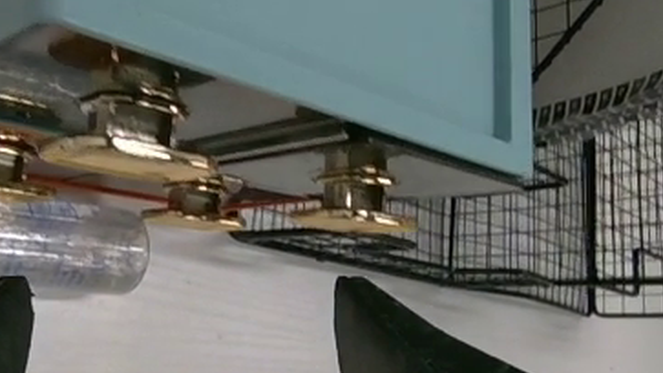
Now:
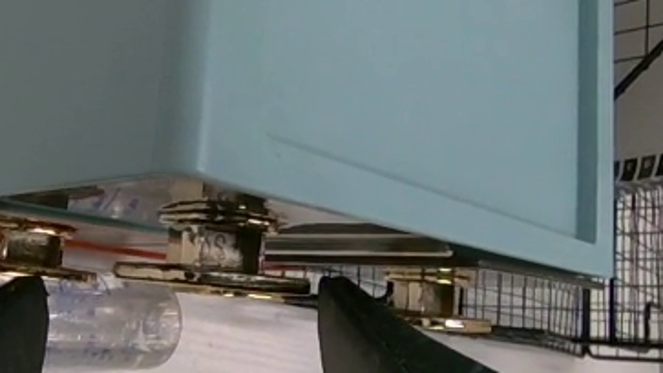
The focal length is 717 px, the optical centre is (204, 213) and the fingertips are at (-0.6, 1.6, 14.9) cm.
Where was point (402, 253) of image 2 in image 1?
[313, 141]
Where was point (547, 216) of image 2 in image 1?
[457, 111]
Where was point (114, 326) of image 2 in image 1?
[85, 250]
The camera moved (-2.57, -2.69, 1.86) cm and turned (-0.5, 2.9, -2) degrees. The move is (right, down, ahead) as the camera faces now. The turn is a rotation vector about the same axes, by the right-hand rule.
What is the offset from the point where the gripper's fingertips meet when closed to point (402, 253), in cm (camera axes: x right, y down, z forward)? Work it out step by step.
In image 1: (313, 141)
Lens distortion: small
With the camera's turn undone = (313, 141) rotated by (0.5, -2.9, 2) degrees = (279, 138)
Parallax in x = 279 - 402 = -123 px
Pixels from centre = 279 - 204 = 75 px
Depth = (focal length × move right - pixels from centre × move ahead) / parallax = (717 × (-2.57) - 75 × 1.86) / (-123) = (-1842.69 - 139.5) / (-123) = -1982.19 / (-123) = 16.1 cm
Right of the camera = (x - centre x) × depth / focal length = (402 - 204) × 16.1 / 717 = 4.4 cm
Down from the camera = (y - centre y) × depth / focal length = (253 - 213) × 16.1 / 717 = 0.9 cm
From the fingertips = (right, down, depth) - fingertips = (4.4, 0.9, 16.1) - (-0.6, 1.6, 14.9) = (5.0, -0.7, 1.2) cm
Is that point where the fingertips would close? no
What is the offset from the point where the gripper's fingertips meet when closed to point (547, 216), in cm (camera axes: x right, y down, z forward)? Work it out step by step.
In image 1: (457, 111)
Lens distortion: small
With the camera's turn undone = (457, 111) rotated by (0.5, -2.9, 2) degrees = (421, 114)
Parallax in x = 421 - 547 = -126 px
Pixels from centre = 421 - 204 = 217 px
Depth = (focal length × move right - pixels from centre × move ahead) / parallax = (717 × (-2.57) - 217 × 1.86) / (-126) = (-1842.69 - 403.62) / (-126) = -2246.31 / (-126) = 17.8 cm
Right of the camera = (x - centre x) × depth / focal length = (547 - 204) × 17.8 / 717 = 8.5 cm
Down from the camera = (y - centre y) × depth / focal length = (216 - 213) × 17.8 / 717 = 0.1 cm
From the fingertips = (right, down, depth) - fingertips = (8.5, 0.1, 17.8) - (-0.6, 1.6, 14.9) = (9.1, -1.5, 2.9) cm
Is that point where the fingertips would close? no
